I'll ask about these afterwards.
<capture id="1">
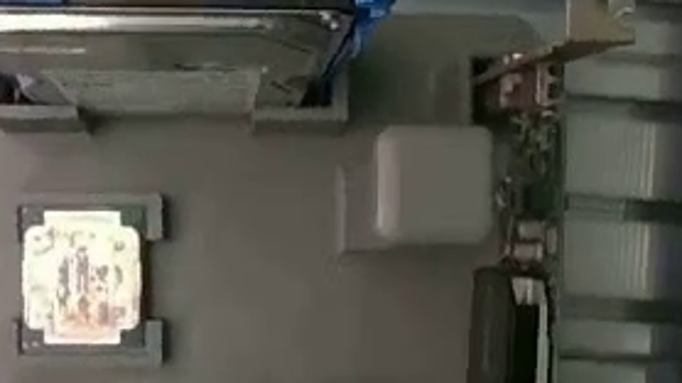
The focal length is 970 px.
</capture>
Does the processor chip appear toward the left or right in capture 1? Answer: Left.
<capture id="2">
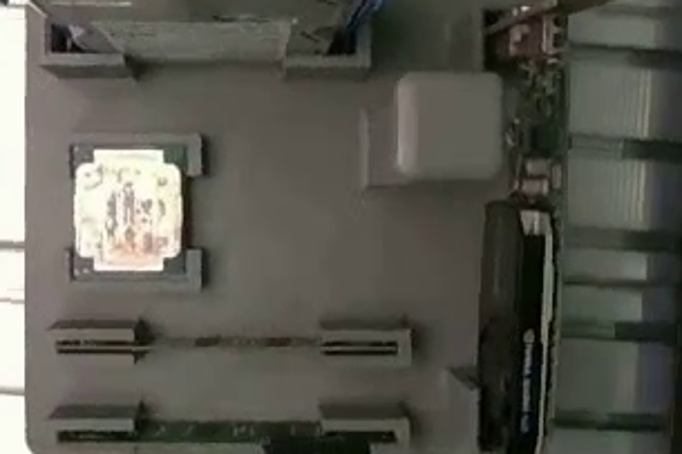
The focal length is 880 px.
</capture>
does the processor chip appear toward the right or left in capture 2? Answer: Left.
